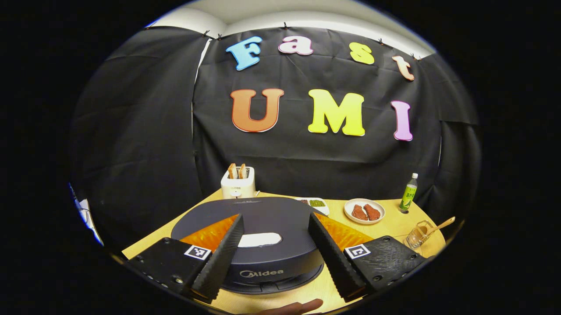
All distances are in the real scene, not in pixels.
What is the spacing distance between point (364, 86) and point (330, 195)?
82.1 cm

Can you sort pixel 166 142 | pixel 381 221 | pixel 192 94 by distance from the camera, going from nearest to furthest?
pixel 381 221
pixel 166 142
pixel 192 94

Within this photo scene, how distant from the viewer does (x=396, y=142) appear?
642 millimetres

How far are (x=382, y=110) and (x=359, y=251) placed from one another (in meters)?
0.931

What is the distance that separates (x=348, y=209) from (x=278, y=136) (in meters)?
0.560

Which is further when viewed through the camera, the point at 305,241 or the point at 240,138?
the point at 240,138

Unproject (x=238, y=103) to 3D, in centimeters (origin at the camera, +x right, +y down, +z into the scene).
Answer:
(-24.7, -38.3, 75.1)

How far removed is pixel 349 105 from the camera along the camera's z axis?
68.9 cm

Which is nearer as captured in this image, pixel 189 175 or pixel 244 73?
pixel 244 73

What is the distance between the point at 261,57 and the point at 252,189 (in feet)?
2.918

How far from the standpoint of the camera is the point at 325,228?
0.110 meters

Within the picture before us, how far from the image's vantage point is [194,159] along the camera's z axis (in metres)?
0.810

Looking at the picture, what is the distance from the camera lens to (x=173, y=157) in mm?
665

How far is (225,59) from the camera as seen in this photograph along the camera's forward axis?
2.192ft

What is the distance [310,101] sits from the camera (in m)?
0.721

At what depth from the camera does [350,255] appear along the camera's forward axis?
0.058 metres

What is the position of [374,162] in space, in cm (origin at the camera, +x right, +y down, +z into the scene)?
(58.6, 2.1, 71.9)

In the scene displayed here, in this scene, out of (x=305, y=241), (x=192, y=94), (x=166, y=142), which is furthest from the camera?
(x=192, y=94)

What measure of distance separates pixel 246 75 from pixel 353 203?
102.4 cm

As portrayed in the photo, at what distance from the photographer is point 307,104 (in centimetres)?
72.6

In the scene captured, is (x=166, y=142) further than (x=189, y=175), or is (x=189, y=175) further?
(x=189, y=175)

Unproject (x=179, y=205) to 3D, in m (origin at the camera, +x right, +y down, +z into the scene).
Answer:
(-0.665, 0.344, 0.710)

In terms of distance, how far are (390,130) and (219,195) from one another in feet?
3.547
